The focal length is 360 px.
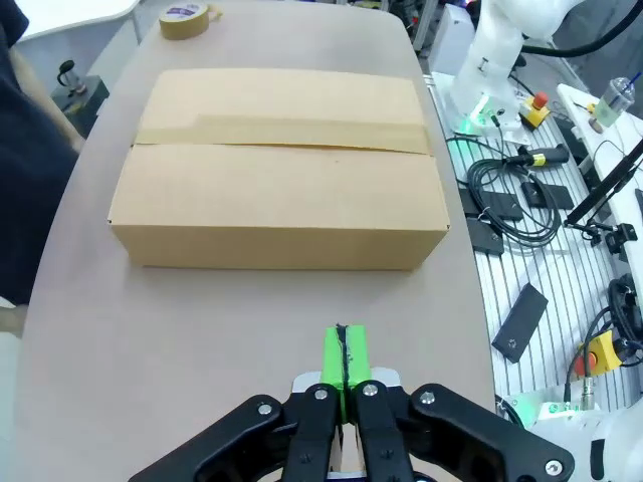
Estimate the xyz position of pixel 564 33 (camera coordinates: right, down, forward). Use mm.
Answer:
(2562, -2216, 2700)

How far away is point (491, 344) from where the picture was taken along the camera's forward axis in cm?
55.9

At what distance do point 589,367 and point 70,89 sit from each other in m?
1.922

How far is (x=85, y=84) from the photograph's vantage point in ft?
4.085

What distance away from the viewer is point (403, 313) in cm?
42.0

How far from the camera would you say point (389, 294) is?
0.429 meters

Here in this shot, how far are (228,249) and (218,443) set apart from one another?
0.300 m

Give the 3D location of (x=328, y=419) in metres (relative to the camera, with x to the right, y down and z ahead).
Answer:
(0.003, 0.051, 0.099)

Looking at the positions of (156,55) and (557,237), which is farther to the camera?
(557,237)

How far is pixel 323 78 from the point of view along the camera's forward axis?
0.453 m

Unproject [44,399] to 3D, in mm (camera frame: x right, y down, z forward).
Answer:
(-324, 182, 314)

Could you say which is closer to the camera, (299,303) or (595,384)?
(299,303)

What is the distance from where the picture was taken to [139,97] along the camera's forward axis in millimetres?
550

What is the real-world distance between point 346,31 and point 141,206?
0.620 metres

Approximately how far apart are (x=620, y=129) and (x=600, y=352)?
81.5cm

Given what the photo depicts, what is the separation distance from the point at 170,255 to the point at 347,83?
0.313 m

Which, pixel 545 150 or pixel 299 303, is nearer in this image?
pixel 299 303

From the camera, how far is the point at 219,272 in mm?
420

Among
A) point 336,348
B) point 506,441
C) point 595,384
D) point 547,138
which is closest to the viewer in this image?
point 506,441

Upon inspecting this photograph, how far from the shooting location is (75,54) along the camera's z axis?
195.9 centimetres

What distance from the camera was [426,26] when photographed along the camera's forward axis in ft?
6.760

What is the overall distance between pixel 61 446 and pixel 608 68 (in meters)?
3.994

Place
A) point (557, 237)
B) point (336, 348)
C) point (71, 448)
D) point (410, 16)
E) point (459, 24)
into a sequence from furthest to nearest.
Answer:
point (410, 16), point (459, 24), point (557, 237), point (71, 448), point (336, 348)
